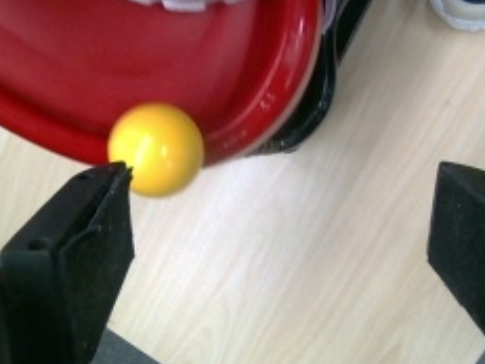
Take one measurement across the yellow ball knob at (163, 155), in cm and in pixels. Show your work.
Physical size: about 3.1 cm
Endpoints: (123, 115), (190, 182)
Size in pixels = sqrt((190 - 123)^2 + (182 - 115)^2) = 95 px
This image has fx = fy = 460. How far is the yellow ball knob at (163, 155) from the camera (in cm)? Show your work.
Depth = focal length * physical size / size in pixels = 460 * 3.1 / 95 = 15.0 cm
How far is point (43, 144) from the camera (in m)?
0.170
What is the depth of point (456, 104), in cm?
44.1
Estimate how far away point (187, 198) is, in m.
0.510
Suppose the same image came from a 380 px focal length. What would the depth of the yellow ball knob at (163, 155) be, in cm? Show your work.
Depth = focal length * physical size / size in pixels = 380 * 3.1 / 95 = 12.4 cm
